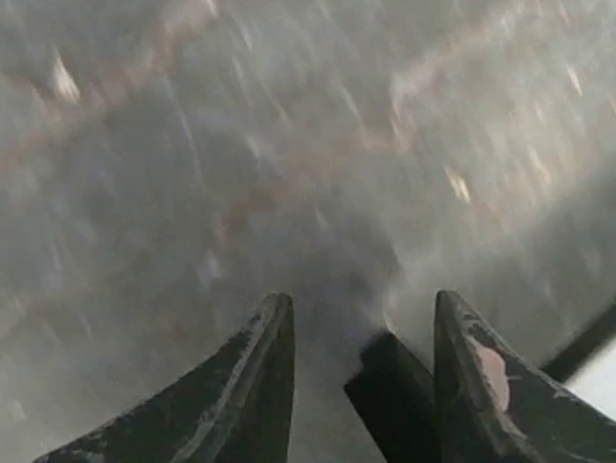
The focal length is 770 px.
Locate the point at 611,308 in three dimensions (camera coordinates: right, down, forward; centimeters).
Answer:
(6.8, 1.7, 16.9)

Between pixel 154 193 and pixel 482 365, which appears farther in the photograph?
pixel 154 193

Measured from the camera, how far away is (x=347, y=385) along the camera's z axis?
0.549 ft

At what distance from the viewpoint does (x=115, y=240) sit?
15.4 cm

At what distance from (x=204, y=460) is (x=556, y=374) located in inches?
4.51

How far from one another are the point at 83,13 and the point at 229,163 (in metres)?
0.04

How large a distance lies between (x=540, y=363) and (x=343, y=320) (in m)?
0.05

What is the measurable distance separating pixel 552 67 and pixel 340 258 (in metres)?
0.06

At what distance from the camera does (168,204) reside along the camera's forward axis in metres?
0.15

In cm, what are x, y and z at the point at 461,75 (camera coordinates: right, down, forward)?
(3.1, -3.1, 15.2)

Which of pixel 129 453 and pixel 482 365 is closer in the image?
pixel 129 453

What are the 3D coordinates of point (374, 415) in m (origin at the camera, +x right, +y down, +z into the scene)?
(0.015, 0.040, 0.167)

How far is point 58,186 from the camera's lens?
0.15 m

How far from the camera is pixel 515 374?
0.10m

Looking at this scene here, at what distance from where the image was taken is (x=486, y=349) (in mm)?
109

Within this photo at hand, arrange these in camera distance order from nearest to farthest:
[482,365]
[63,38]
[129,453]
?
[129,453], [482,365], [63,38]

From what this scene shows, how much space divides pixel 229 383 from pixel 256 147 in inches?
2.43

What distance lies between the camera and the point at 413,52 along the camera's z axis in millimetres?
150

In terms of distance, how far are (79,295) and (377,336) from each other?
0.201 feet

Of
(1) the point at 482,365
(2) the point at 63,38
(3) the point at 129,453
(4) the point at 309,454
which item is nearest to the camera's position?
(3) the point at 129,453

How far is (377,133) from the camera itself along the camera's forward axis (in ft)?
0.50

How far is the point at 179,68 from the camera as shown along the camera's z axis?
0.15 meters

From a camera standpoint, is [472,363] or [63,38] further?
[63,38]
